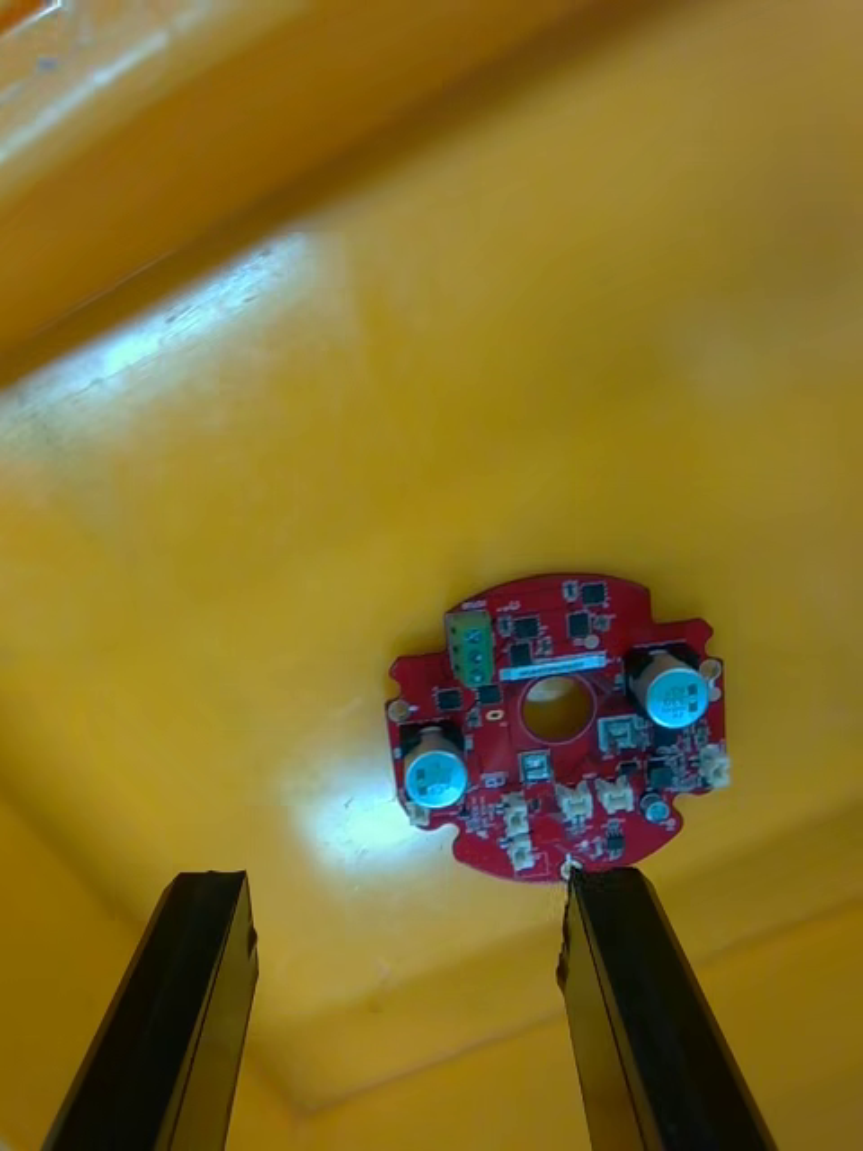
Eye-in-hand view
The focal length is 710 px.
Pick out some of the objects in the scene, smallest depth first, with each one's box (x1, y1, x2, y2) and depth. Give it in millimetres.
yellow plastic bin: [0, 0, 863, 1151]; 160 mm
red circuit board: [387, 574, 728, 883]; 191 mm

